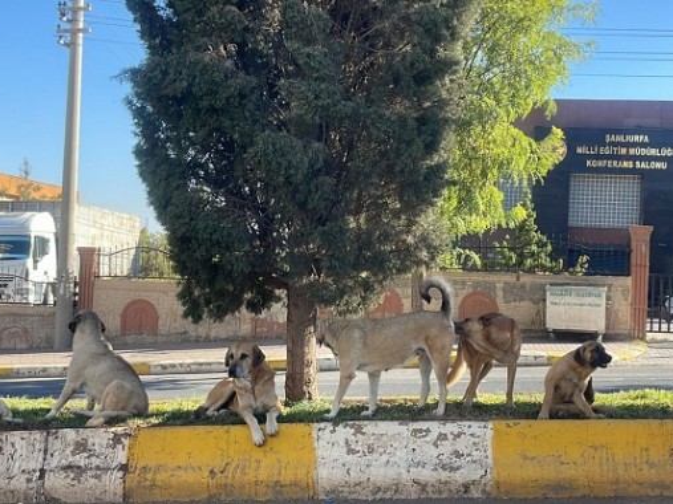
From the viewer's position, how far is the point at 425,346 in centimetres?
591

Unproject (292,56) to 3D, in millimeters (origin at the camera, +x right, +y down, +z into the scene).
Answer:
(-360, -1612, 6277)

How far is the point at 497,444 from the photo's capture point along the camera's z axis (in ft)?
17.5

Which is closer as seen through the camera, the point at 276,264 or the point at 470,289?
the point at 276,264

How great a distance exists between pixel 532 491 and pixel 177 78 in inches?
159

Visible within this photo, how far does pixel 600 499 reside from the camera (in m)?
5.11

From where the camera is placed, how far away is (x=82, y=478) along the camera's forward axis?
17.7 ft

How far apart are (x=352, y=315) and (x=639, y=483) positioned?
2.92 m

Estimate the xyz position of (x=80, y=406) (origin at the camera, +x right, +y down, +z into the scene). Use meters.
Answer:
(-2.55, 1.54, 7.65)

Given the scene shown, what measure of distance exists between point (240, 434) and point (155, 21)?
3506 mm

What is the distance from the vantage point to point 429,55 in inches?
246

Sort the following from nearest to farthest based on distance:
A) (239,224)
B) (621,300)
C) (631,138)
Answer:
(239,224), (621,300), (631,138)

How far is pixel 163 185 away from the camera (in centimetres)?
623

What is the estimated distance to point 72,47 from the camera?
61.0 feet

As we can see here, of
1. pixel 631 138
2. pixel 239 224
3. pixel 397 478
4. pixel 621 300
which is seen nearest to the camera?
pixel 397 478

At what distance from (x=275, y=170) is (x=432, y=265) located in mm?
1793

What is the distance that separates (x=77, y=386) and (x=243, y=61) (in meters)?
3.07

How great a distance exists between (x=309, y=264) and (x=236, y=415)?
4.49 feet

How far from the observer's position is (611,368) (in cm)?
1334

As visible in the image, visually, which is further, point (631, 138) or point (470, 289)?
point (631, 138)

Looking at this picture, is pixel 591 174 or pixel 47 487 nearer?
pixel 47 487

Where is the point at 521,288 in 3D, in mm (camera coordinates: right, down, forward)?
(4356, 861, 17818)

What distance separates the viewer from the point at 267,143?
19.1 ft
